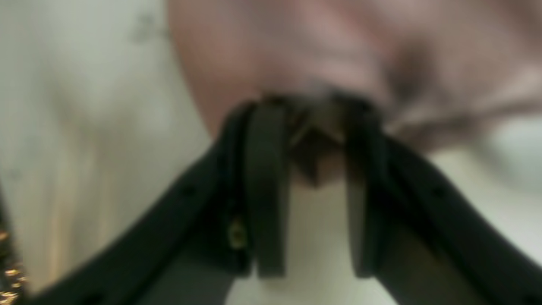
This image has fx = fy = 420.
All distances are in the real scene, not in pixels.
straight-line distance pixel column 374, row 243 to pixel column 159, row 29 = 116 mm
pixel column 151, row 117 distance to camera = 164 mm
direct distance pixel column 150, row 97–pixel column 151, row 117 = 7 mm
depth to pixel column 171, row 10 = 159 mm
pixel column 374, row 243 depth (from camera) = 95 mm
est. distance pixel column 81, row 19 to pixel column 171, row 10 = 41 mm
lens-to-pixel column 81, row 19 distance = 174 mm
